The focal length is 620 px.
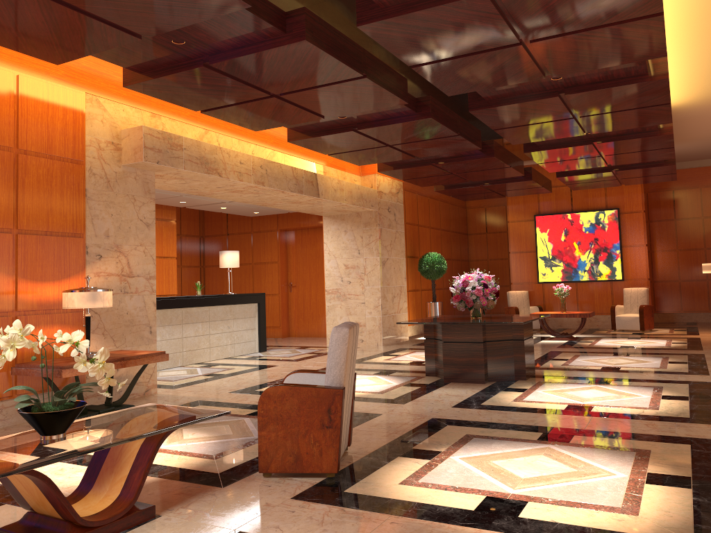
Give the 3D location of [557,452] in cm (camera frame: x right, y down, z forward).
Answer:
(143, 149, 436)

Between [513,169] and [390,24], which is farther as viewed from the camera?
[513,169]

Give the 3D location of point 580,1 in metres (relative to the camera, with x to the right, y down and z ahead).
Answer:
(1.68, -1.79, 4.57)

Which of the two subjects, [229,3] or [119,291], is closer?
[229,3]

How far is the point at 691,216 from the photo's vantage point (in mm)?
15919

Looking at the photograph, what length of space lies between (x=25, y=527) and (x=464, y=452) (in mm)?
2786

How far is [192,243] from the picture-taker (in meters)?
16.1

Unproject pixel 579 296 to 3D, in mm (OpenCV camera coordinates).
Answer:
(5480, 1341, 15056)

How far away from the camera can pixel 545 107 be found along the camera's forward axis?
24.3ft

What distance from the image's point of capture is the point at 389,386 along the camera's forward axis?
24.2 ft

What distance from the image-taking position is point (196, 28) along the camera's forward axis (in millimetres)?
5047

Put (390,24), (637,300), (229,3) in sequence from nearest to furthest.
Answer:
(229,3) → (390,24) → (637,300)

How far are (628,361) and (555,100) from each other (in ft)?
13.6

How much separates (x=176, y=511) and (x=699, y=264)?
51.9 feet

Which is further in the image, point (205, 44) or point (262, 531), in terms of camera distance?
point (205, 44)

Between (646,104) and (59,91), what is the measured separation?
6.69 metres

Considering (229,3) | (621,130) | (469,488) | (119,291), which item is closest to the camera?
(469,488)

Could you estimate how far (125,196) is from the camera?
7278 millimetres

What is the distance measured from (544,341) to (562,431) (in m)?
7.63

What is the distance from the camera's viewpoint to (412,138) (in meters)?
8.72

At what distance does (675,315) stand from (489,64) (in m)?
12.9

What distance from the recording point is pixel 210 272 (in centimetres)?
1621

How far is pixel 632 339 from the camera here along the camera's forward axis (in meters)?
12.0
